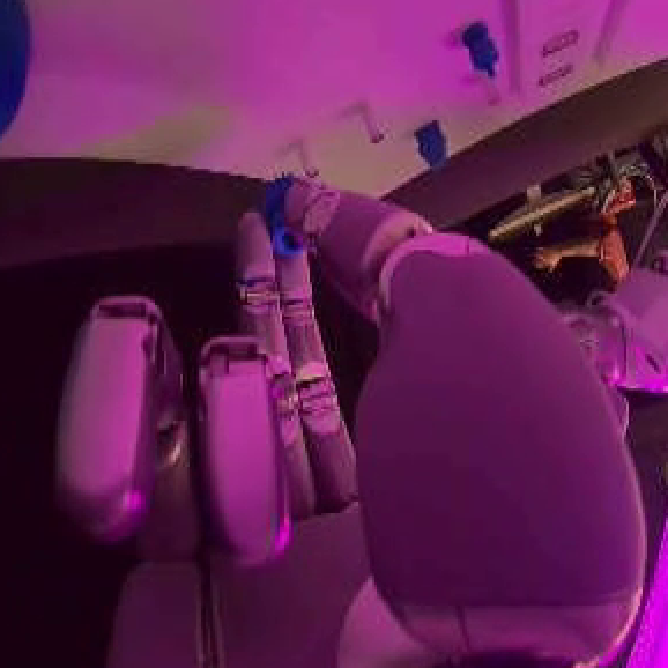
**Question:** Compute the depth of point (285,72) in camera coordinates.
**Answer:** 11.9 centimetres

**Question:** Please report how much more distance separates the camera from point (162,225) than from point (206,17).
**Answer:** 12.6 centimetres

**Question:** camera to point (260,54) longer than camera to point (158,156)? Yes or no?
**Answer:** no

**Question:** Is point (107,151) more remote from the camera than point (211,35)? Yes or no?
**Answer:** yes

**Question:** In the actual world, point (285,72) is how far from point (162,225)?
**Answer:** 13.8 centimetres

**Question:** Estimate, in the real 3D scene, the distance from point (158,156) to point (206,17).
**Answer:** 7.2 centimetres

